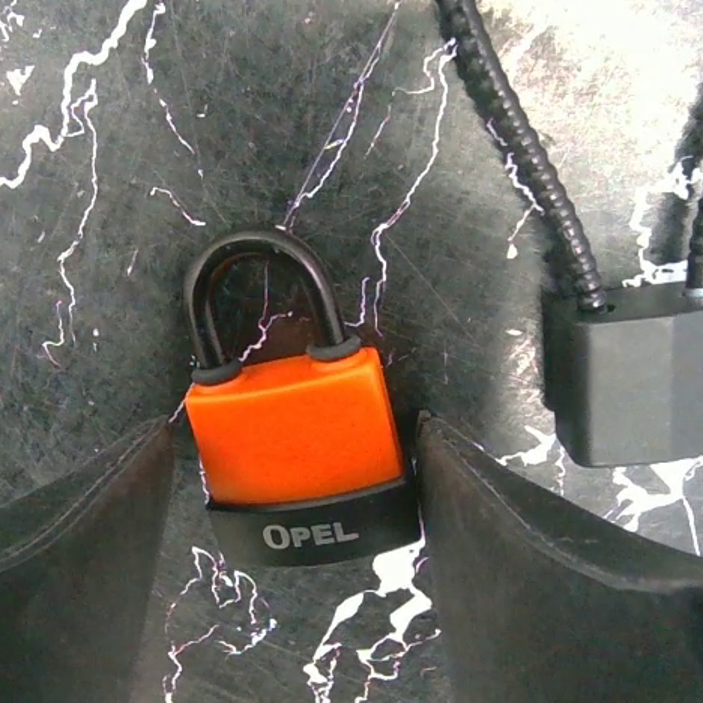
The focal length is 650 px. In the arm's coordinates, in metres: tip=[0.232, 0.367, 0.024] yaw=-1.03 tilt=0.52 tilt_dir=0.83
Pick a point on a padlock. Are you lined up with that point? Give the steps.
Padlock: pixel (310, 476)
Where the gripper would land: (265, 426)
Gap right in the image ≈ 0.012 m
Gap up in the image ≈ -0.003 m
Image right, in the arm's axes = (cos(yaw), sin(yaw)) = (cos(-1.03), sin(-1.03)) = (0.515, -0.857)
Image up, in the arm's axes = (-sin(yaw), cos(yaw)) = (0.857, 0.515)
Move = gap right × image right + gap up × image up = 0.012 × (0.515, -0.857) + (-0.003) × (0.857, 0.515) = (0.004, -0.012) m
Target = tip + move = (0.232, 0.367) + (0.004, -0.012) = (0.236, 0.355) m
Length of the move = √(0.004² + (-0.012)²) = 0.013 m
Lined up (within 0.02 m)? 0.013 < 0.02, so yes
